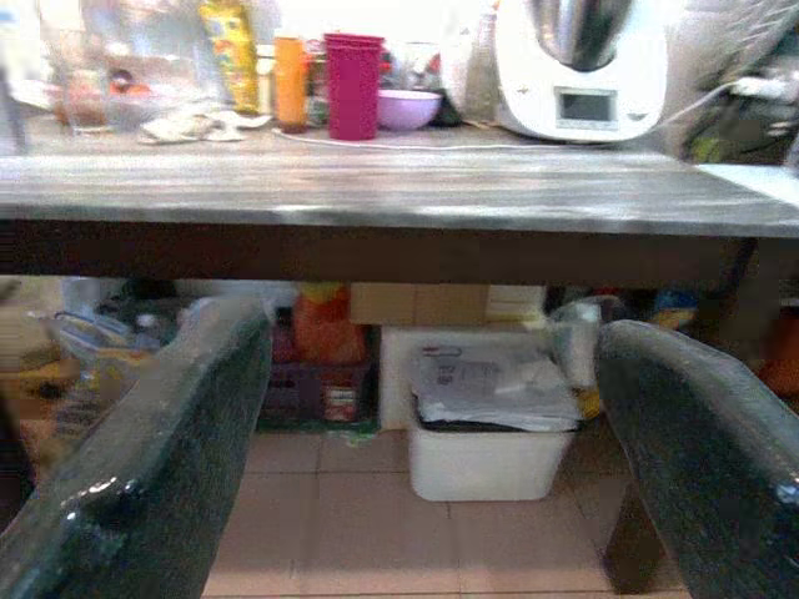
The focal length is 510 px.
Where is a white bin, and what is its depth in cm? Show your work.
Location: (456, 467)
Edge pixels: (410, 458), (555, 471)
Size in the image = sqrt((555 - 410)**2 + (471 - 458)**2) = 146 px
Physical size ~ 28.7 cm
Distance = focal length * physical size / size in the image = 510 * 28.7 / 146 = 100.3 cm
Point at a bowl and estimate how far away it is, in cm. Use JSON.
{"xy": [403, 109], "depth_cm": 88.8}
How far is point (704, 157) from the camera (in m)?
1.07
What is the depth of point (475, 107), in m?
1.05
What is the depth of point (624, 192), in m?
0.60
